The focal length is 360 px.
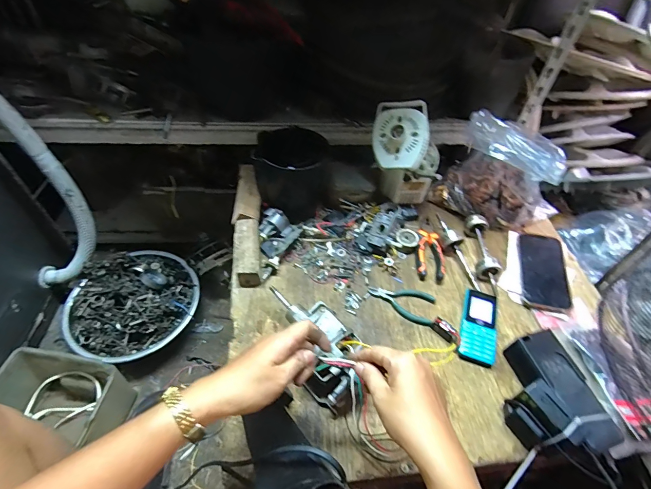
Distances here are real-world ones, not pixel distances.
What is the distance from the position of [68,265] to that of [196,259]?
0.304 meters

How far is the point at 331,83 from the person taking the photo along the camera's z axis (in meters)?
0.780

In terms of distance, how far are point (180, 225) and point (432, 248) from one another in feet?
2.196

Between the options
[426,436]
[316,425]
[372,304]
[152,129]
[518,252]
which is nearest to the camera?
[426,436]

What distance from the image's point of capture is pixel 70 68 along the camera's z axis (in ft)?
2.366

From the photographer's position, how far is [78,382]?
2.465 feet

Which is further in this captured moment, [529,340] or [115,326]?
[115,326]

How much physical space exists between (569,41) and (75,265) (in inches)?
46.26

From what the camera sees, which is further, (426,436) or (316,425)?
(316,425)

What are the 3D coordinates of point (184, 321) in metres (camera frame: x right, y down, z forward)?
(-0.332, 0.182, 0.841)

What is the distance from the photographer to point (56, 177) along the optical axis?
0.752 metres

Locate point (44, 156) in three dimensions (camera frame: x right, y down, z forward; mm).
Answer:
(-567, -178, 721)

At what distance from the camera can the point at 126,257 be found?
0.900 meters

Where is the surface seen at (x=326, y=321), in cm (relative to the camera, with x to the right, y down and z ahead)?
(0.2, 10.5, 49.0)

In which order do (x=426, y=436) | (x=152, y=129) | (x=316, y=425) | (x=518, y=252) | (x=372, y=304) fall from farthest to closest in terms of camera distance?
(x=152, y=129) → (x=518, y=252) → (x=372, y=304) → (x=316, y=425) → (x=426, y=436)

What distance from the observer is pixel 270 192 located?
0.674m

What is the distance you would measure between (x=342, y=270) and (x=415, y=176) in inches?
9.33

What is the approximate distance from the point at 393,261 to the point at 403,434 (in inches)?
14.39

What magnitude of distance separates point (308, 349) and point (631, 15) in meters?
1.185

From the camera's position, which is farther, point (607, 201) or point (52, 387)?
point (607, 201)

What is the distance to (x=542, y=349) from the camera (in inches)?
20.17

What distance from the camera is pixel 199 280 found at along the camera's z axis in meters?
0.922

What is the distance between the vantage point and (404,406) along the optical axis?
324mm
